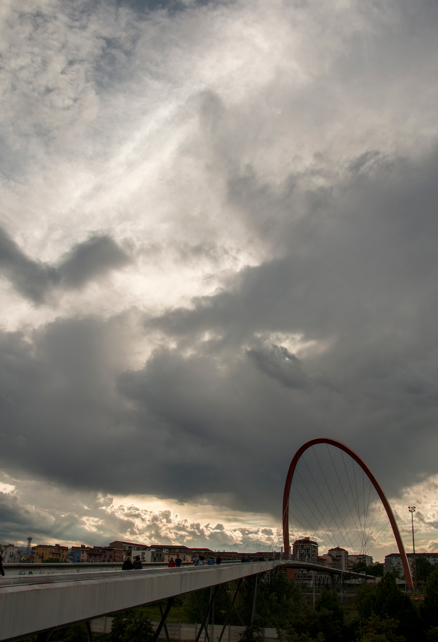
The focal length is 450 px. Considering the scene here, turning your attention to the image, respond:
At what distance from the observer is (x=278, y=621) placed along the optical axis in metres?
48.0

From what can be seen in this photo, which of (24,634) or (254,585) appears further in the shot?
(254,585)

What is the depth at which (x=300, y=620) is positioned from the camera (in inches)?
1737

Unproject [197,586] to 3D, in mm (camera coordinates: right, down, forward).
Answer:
(-901, 11238, 18922)

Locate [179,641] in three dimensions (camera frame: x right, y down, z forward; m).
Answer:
(-3.54, 28.71, 40.16)

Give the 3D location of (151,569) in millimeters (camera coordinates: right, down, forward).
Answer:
(-2547, 9399, 16922)

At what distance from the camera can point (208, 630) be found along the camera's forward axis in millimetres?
46969

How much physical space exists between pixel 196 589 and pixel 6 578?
1144 centimetres

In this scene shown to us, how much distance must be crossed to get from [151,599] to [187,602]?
44394mm

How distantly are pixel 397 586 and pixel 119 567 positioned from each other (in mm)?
36483

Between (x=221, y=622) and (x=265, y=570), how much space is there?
1536cm

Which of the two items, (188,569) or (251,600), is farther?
(251,600)

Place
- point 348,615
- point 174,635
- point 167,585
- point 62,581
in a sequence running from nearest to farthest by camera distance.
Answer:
point 62,581 → point 167,585 → point 174,635 → point 348,615

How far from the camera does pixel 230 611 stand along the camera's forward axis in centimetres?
3278

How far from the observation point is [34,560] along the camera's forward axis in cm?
2128

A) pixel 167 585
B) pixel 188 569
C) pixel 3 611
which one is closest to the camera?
pixel 3 611

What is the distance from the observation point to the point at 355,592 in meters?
77.3

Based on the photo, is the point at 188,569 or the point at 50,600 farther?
the point at 188,569

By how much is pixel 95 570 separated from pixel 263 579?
53382 millimetres

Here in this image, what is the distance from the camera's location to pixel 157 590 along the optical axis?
14.2m

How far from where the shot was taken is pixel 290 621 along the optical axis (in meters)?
44.8

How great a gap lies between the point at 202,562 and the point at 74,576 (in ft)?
67.3

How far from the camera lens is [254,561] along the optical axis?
177 feet
